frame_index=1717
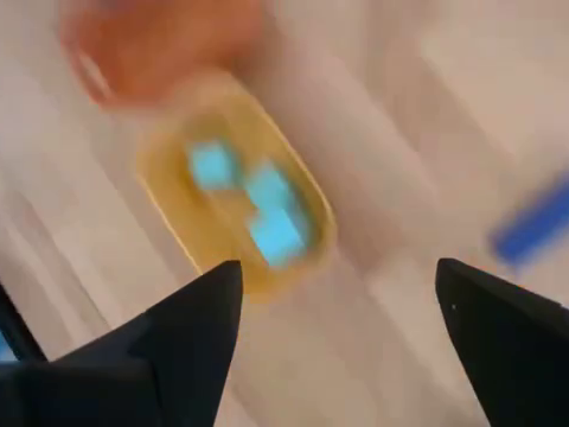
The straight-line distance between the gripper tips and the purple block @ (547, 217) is 175 millimeters.
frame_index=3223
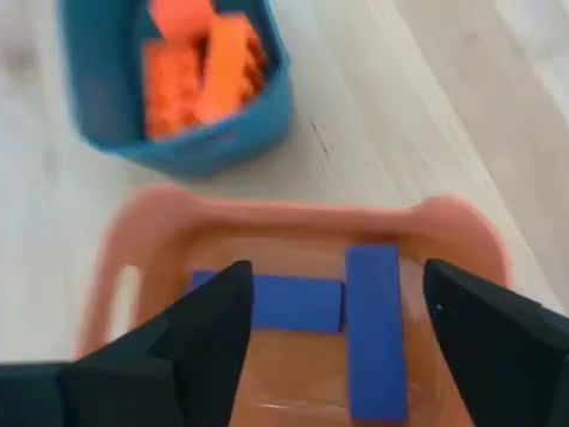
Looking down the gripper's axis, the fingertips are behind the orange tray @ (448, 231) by 47 millimeters.
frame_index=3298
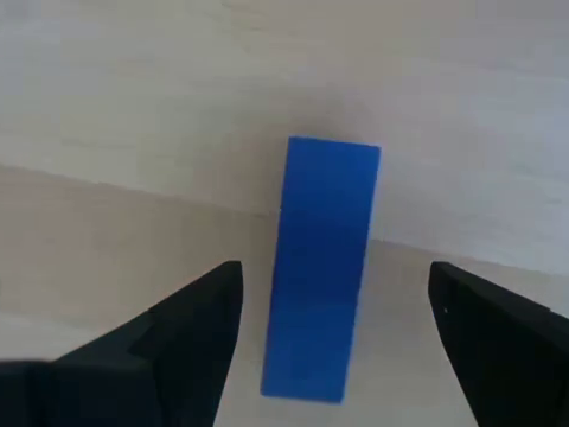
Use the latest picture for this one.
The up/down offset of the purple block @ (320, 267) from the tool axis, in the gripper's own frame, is 7 millimeters up.
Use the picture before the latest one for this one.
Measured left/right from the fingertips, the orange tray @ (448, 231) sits 48 millimeters right.
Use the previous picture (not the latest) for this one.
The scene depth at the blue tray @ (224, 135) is 164 millimeters.
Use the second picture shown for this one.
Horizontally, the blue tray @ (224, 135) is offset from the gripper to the left.
